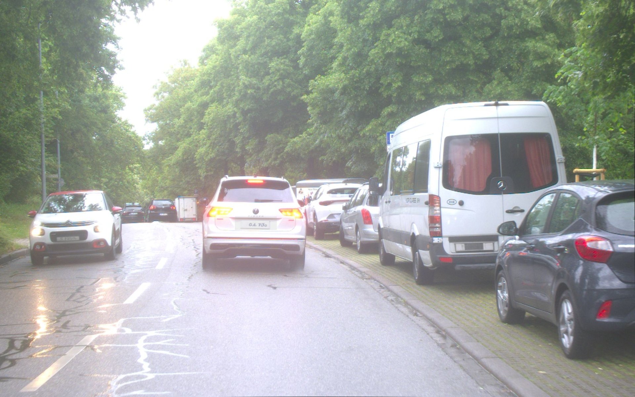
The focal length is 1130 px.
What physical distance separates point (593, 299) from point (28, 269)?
15050mm

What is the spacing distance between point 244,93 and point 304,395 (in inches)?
2477

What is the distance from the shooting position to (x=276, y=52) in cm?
6323

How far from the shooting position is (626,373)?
9047 mm

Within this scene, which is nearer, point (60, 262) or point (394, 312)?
point (394, 312)

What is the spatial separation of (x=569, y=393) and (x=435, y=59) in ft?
98.8

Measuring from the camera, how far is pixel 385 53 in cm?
3776

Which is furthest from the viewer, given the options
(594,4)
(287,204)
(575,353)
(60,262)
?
(60,262)

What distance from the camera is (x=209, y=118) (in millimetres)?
77604

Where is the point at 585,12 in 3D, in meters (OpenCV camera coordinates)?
(3.14, -2.11, 13.21)

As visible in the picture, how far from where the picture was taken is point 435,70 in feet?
124

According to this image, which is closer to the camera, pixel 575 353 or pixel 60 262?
pixel 575 353

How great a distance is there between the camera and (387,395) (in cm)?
838

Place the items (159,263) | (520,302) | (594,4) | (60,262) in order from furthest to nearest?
1. (60,262)
2. (159,263)
3. (594,4)
4. (520,302)

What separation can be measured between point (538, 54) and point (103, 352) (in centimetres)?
2995

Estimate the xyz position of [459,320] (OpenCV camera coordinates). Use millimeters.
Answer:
(1609, 1402, 12683)

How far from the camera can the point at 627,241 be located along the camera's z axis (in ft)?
29.9

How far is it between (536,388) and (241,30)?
207 feet

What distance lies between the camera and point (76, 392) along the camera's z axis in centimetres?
821

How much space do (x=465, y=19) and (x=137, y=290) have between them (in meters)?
23.2

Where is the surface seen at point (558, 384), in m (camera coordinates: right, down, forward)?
(1.86, 1.45, 8.68)

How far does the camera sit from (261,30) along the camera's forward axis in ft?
208

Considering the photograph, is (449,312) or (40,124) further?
(40,124)
